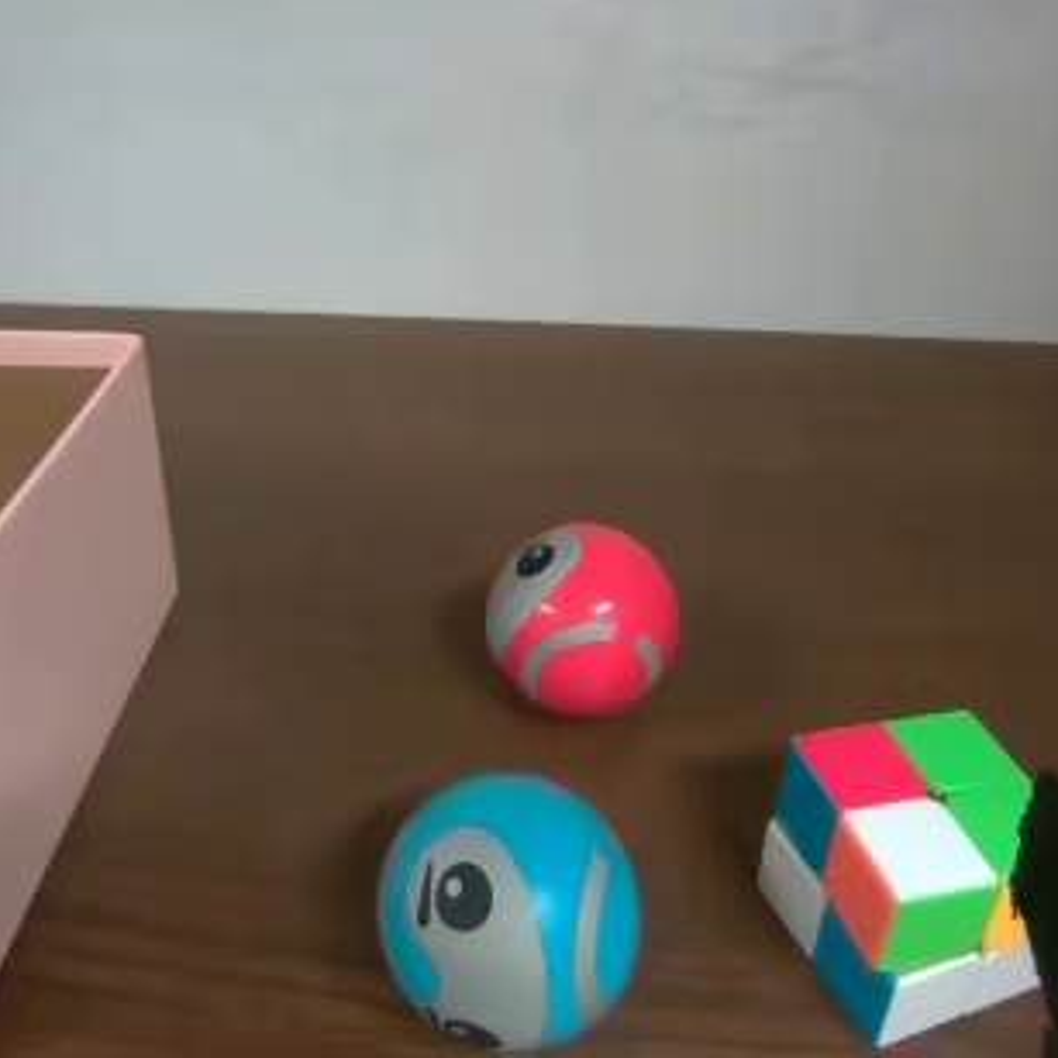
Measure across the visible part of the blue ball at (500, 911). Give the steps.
True size ≈ 5.7 cm
Endpoints: (380, 911), (639, 911)
Size in pixels = 639 − 380 = 259 px
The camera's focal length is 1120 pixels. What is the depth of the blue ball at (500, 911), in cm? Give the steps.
Depth = focal length × true size ÷ size in pixels = 1120 × 5.7 ÷ 259 = 24.6 cm
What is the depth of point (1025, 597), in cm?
40.8
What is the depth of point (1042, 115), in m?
0.555
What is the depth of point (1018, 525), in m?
0.449
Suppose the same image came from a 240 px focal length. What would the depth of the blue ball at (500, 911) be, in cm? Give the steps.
Depth = focal length × true size ÷ size in pixels = 240 × 5.7 ÷ 259 = 5.3 cm
